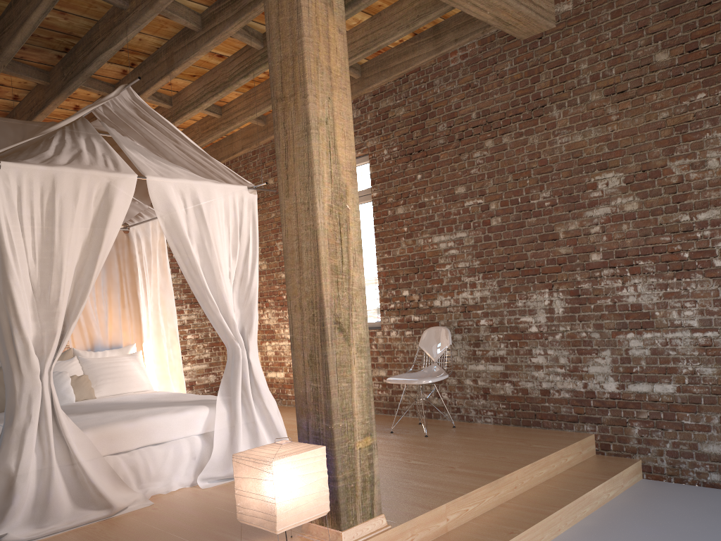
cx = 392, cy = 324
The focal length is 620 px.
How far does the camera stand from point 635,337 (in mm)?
4576

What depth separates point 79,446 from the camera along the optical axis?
3.76m

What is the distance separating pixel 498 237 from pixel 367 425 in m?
2.73

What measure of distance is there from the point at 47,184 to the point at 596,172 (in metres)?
3.73

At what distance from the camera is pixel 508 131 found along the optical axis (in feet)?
17.0

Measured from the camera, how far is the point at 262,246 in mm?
7607

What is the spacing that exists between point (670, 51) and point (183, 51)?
375 cm

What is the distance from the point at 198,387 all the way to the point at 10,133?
14.6ft

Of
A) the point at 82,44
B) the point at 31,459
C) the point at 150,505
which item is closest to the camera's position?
the point at 31,459

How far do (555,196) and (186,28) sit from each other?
3283mm

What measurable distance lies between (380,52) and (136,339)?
3731mm

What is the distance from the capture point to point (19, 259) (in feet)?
11.6

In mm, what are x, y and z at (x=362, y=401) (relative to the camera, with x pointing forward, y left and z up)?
(3088, 140, -382)

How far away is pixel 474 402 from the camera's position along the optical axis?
5.61 metres

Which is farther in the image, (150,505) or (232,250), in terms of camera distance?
(232,250)

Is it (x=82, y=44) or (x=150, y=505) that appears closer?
(x=150, y=505)

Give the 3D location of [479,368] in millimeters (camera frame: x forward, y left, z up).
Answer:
(5548, -785, -391)

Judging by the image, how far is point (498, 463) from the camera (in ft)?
13.8

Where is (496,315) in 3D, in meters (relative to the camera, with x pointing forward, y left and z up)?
(5.38, -0.91, 0.07)

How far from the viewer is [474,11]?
4.33 m

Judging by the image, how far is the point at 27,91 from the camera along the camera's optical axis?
591cm

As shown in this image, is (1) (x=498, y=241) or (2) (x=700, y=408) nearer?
(2) (x=700, y=408)

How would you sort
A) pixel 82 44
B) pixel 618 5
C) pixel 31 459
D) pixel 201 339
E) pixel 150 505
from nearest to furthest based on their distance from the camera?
pixel 31 459 < pixel 150 505 < pixel 618 5 < pixel 82 44 < pixel 201 339
